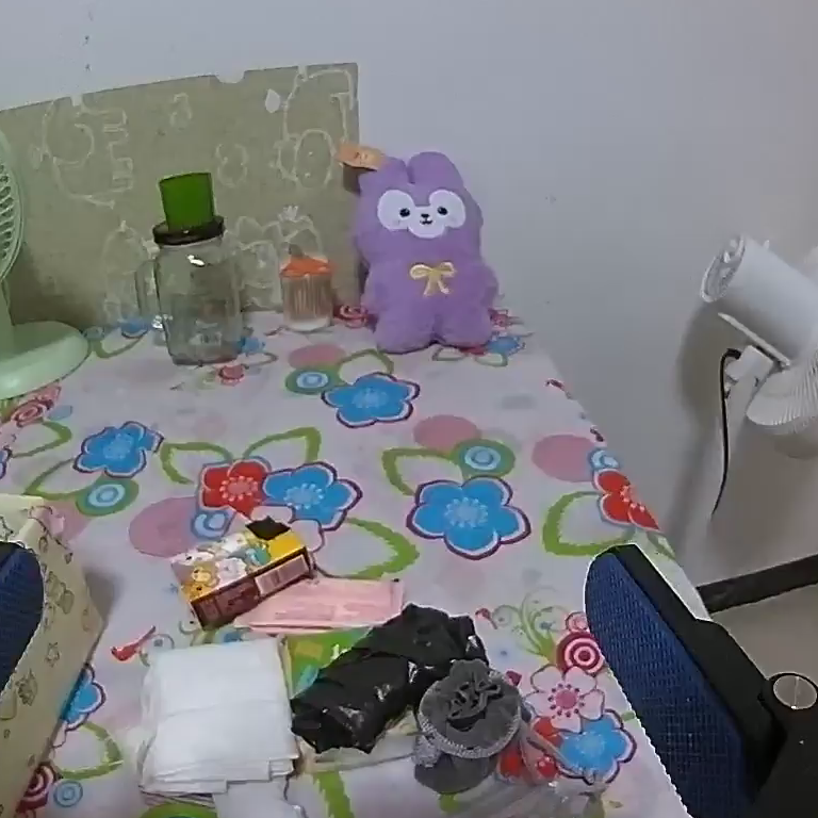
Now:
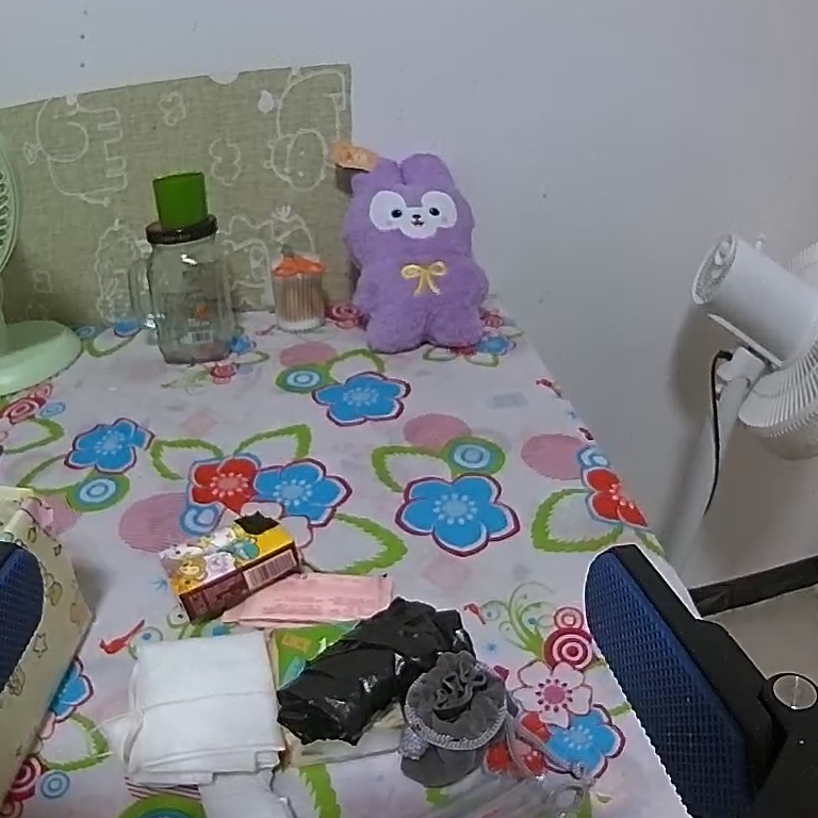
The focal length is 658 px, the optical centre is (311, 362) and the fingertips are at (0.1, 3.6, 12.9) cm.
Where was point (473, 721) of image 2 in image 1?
[487, 730]
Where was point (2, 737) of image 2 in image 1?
[15, 745]
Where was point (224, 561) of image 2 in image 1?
[235, 567]
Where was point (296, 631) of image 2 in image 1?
[309, 637]
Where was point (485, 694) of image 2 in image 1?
[499, 703]
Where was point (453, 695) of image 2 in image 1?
[467, 705]
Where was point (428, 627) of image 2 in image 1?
[441, 635]
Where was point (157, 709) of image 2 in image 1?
[170, 718]
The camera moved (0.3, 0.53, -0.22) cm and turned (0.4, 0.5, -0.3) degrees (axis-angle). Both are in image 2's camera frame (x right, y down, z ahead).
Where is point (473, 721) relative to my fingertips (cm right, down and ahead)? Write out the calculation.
Same point in image 1: (487, 730)
Lens distortion: too large to triangulate
Depth ≈ 22.5 cm
Right of the camera ≈ 6.3 cm
Down from the camera ≈ 14.1 cm
Offset = (right, down, depth) - fingertips = (6.3, 14.1, 22.5) - (0.1, 3.6, 12.9) = (6.2, 10.5, 9.6) cm
Between the fingers? no
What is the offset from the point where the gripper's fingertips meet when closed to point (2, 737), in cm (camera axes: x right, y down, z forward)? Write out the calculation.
Same point in image 1: (15, 745)
Lens distortion: too large to triangulate
Depth ≈ 23.8 cm
Right of the camera ≈ -14.0 cm
Down from the camera ≈ 16.9 cm
Offset = (right, down, depth) - fingertips = (-14.0, 16.9, 23.8) - (0.1, 3.6, 12.9) = (-14.1, 13.3, 10.9) cm
Between the fingers? no
